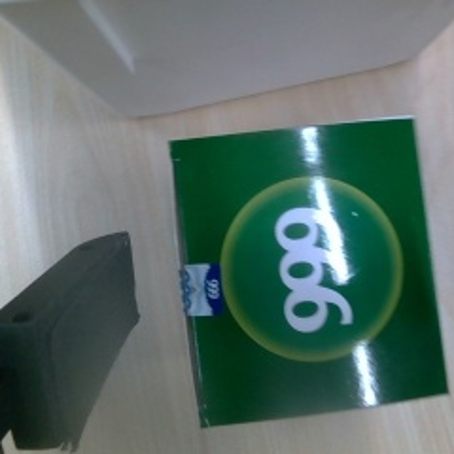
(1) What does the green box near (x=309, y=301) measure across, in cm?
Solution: 7.4 cm.
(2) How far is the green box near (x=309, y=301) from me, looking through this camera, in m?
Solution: 0.121 m.
